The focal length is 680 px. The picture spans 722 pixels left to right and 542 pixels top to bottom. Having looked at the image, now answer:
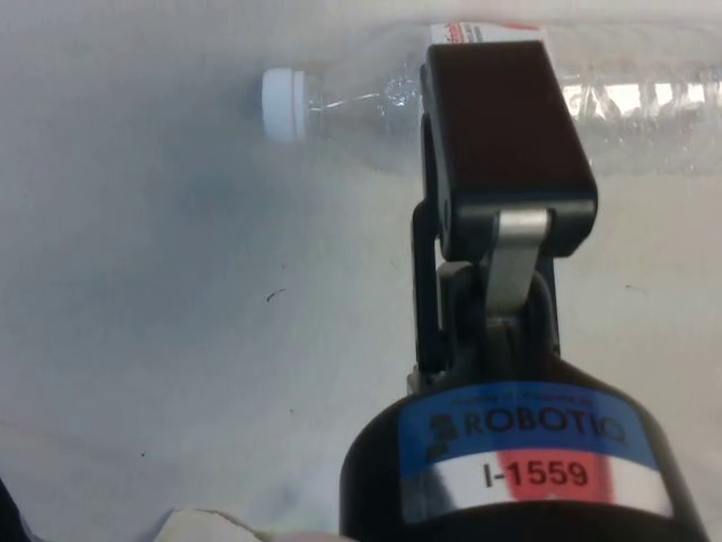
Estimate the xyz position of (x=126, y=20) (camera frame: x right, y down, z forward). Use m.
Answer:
(-0.105, -0.117, 0.309)

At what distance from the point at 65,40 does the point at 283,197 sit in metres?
0.13

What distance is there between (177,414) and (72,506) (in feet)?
0.56

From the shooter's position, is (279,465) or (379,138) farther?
(279,465)

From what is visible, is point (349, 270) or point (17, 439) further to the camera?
point (17, 439)

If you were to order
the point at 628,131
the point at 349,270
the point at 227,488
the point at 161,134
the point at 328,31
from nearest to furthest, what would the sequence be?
the point at 628,131
the point at 328,31
the point at 161,134
the point at 349,270
the point at 227,488

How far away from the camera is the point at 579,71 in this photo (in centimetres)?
27.6

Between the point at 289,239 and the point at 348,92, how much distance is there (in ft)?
0.41

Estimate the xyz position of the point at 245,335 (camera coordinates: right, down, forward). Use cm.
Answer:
(-7.8, 3.5, 45.8)

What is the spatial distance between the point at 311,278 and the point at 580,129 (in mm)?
194

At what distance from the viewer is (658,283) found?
0.44m

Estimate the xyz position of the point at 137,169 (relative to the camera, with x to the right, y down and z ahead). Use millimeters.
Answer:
(-119, -60, 364)

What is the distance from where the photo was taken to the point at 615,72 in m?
0.28

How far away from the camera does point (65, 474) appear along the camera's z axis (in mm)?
564

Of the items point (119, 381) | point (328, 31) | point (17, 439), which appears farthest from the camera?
point (17, 439)

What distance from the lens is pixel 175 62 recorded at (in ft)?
1.06

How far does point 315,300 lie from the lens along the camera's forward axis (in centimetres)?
43.8

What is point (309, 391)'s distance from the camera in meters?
0.50

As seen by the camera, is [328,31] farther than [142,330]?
No

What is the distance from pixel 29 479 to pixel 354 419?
27.4 cm

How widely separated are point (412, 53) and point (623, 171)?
11.1cm

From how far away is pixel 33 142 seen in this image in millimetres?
350

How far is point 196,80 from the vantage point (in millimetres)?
330
